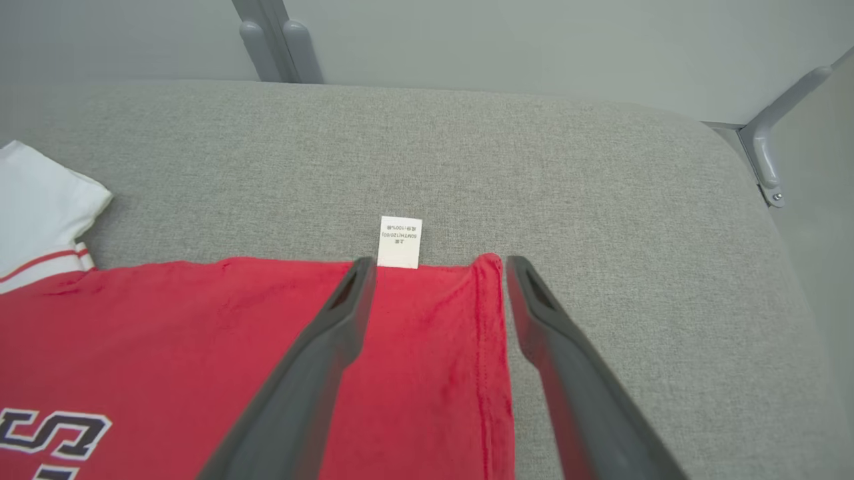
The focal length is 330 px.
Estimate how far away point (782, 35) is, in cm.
50.5
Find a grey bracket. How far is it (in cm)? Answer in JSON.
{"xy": [762, 148], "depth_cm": 67.1}
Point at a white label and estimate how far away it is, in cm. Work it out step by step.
Pixel: (399, 242)
Endpoints: (397, 267), (402, 217)
Size in the image = √((402 − 397)² + (267 − 217)²) = 50 px
True size ≈ 3.2 cm
Depth = focal length × true size / size in the image = 330 × 3.2 / 50 = 21.1 cm
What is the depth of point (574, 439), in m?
0.060
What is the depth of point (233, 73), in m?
0.592
